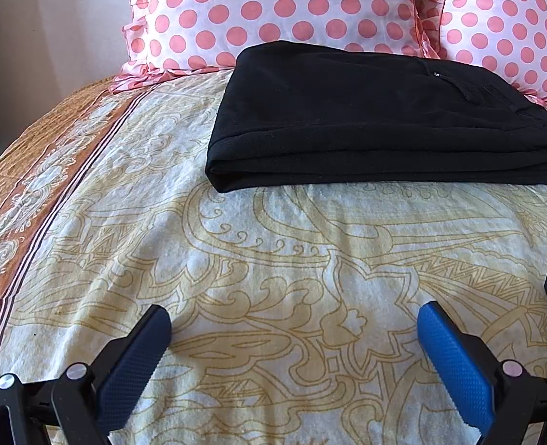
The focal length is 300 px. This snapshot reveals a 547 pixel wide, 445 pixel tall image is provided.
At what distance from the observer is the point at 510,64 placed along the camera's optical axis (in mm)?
303

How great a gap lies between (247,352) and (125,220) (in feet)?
0.35

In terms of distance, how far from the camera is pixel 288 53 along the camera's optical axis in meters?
0.28

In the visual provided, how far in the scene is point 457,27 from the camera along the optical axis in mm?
324

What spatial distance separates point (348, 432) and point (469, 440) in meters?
0.04

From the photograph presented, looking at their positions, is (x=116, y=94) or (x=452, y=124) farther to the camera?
(x=116, y=94)

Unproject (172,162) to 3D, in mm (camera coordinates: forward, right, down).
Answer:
(204, -74, -43)

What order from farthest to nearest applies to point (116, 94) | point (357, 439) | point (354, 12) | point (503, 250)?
1. point (116, 94)
2. point (354, 12)
3. point (503, 250)
4. point (357, 439)

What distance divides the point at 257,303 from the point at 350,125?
0.349 feet

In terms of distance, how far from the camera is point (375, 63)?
0.843 feet

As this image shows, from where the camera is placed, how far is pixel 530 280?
10.5 centimetres

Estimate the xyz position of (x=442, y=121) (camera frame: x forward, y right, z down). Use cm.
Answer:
(17.3, 11.6, -7.1)

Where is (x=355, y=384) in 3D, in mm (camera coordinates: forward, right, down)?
(90, 28, 57)

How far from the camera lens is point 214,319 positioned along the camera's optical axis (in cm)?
11.2

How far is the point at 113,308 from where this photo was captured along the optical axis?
0.382 ft

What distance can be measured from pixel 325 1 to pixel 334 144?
11.89 inches

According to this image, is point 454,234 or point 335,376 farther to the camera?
point 454,234

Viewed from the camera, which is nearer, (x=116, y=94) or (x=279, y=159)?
(x=279, y=159)

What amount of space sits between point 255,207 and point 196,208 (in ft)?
0.11

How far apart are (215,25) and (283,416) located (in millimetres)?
429

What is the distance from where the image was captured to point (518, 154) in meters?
0.15

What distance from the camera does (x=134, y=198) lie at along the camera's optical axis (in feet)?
0.57

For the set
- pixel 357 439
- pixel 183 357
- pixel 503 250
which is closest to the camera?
pixel 357 439
